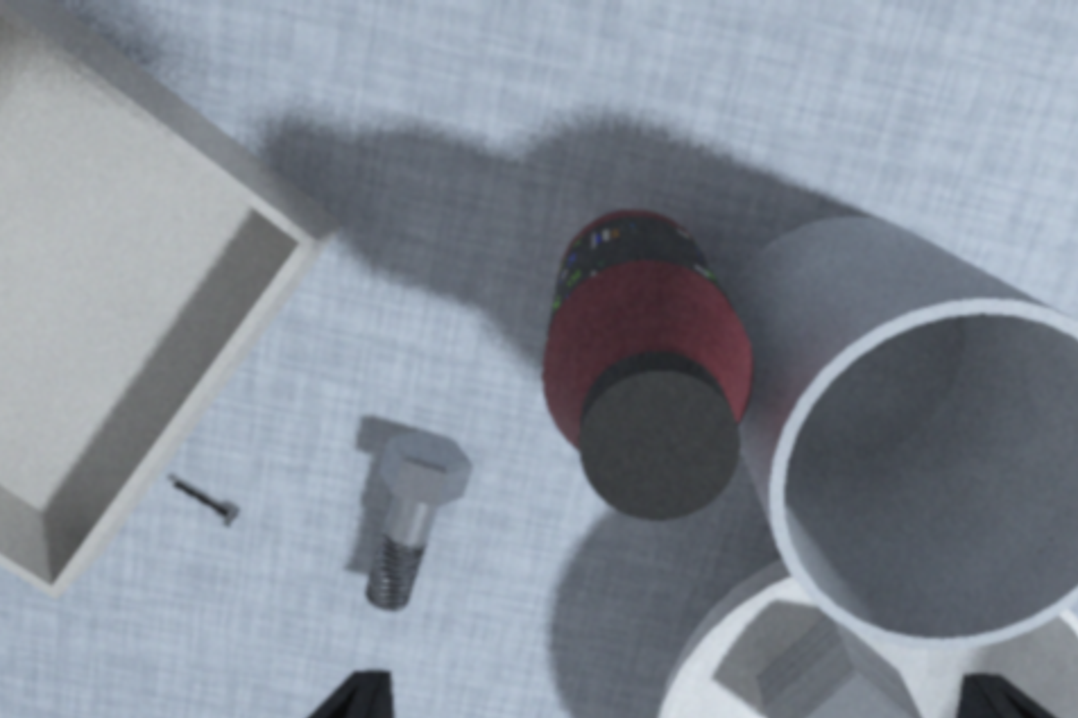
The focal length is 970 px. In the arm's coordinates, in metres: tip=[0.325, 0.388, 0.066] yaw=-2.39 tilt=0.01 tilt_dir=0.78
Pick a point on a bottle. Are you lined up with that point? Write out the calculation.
Bottle: at (646, 354)
Going straight down, the gripper lands at: (643, 436)
Error right in the image ≈ 0.000 m
Error up in the image ≈ 0.012 m
Image right, in the arm's axes = (cos(yaw), sin(yaw)) = (cos(-2.39), sin(-2.39)) = (-0.731, -0.683)
Image up, in the arm's axes = (-sin(yaw), cos(yaw)) = (0.683, -0.731)
Move = error right × image right + error up × image up = 0.000 × (-0.731, -0.683) + 0.012 × (0.683, -0.731) = (0.008, -0.009) m
New position = tip + move = (0.325, 0.388) + (0.008, -0.009) = (0.333, 0.379) m
Length of the move = √(0.008² + (-0.009)²) = 0.012 m
Lined up (within 0.02 m)? 0.012 < 0.02, so yes
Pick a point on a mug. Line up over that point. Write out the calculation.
Mug: at (934, 438)
Going straight down, the gripper lands at: (643, 436)
Error right in the image ≈ 0.100 m
Error up in the image ≈ -0.048 m
Image right, in the arm's axes = (cos(yaw), sin(yaw)) = (cos(-2.39), sin(-2.39)) = (-0.731, -0.683)
Image up, in the arm's axes = (-sin(yaw), cos(yaw)) = (0.683, -0.731)
Move = error right × image right + error up × image up = 0.100 × (-0.731, -0.683) + (-0.048) × (0.683, -0.731) = (-0.106, -0.033) m
New position = tip + move = (0.325, 0.388) + (-0.106, -0.033) = (0.219, 0.355) m
Length of the move = √((-0.106)² + (-0.033)²) = 0.111 m
Lined up already (within 0.02 m)? 0.111 ≥ 0.02, so no
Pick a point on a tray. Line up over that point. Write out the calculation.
Tray: at (64, 291)
Going straight down, the gripper lands at: (643, 436)
Error right in the image ≈ -0.177 m
Error up in the image ≈ -0.005 m (measured parallel to the ground, though from here the point appears above the landing spot)
Image right, in the arm's axes = (cos(yaw), sin(yaw)) = (cos(-2.39), sin(-2.39)) = (-0.731, -0.683)
Image up, in the arm's axes = (-sin(yaw), cos(yaw)) = (0.683, -0.731)
Move = error right × image right + error up × image up = -0.177 × (-0.731, -0.683) + (-0.005) × (0.683, -0.731) = (0.126, 0.125) m
New position = tip + move = (0.325, 0.388) + (0.126, 0.125) = (0.451, 0.513) m
Length of the move = √(0.126² + 0.125²) = 0.177 m
Lined up already (within 0.02 m)? 0.177 ≥ 0.02, so no
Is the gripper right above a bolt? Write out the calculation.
Bolt: at (417, 490)
Going straight down, the gripper lands at: (643, 436)
Error right in the image ≈ -0.065 m
Error up in the image ≈ -0.064 m
Image right, in the arm's axes = (cos(yaw), sin(yaw)) = (cos(-2.39), sin(-2.39)) = (-0.731, -0.683)
Image up, in the arm's axes = (-sin(yaw), cos(yaw)) = (0.683, -0.731)
Move = error right × image right + error up × image up = -0.065 × (-0.731, -0.683) + (-0.064) × (0.683, -0.731) = (0.004, 0.091) m
New position = tip + move = (0.325, 0.388) + (0.004, 0.091) = (0.329, 0.479) m
Length of the move = √(0.004² + 0.091²) = 0.091 m
Lined up (within 0.02 m)? 0.091 ≥ 0.02, so no
